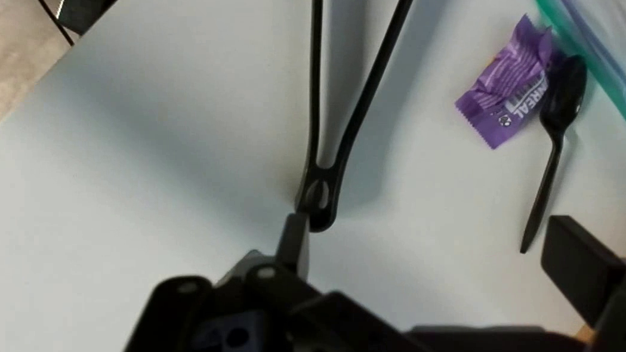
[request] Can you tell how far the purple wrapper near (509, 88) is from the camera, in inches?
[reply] About 10.3in.
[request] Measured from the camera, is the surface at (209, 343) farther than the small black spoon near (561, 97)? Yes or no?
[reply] No.
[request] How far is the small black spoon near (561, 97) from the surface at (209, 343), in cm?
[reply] About 25.6cm.
